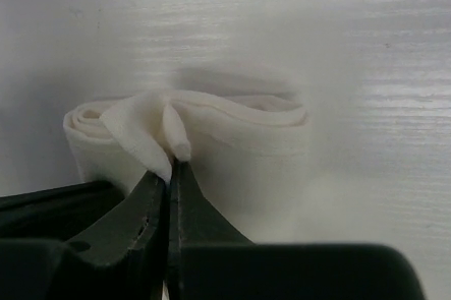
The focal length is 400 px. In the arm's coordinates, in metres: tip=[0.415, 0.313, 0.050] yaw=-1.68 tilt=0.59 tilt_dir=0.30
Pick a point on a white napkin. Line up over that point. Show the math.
White napkin: at (245, 143)
Going straight down, the gripper lands at: (182, 153)
Error right in the image: about 0.026 m
Error up in the image: about 0.010 m
Image right, in the arm's axes = (cos(yaw), sin(yaw)) = (cos(-1.68), sin(-1.68)) = (-0.109, -0.994)
Image up, in the arm's axes = (-sin(yaw), cos(yaw)) = (0.994, -0.109)
Move = error right * image right + error up * image up = 0.026 * (-0.109, -0.994) + 0.010 * (0.994, -0.109) = (0.007, -0.027) m
New position = tip + move = (0.415, 0.313) + (0.007, -0.027) = (0.422, 0.286) m
Distance to move = sqrt(0.007^2 + (-0.027)^2) = 0.028 m
Lined up to begin with (within 0.02 m)? 0.028 >= 0.02, so no
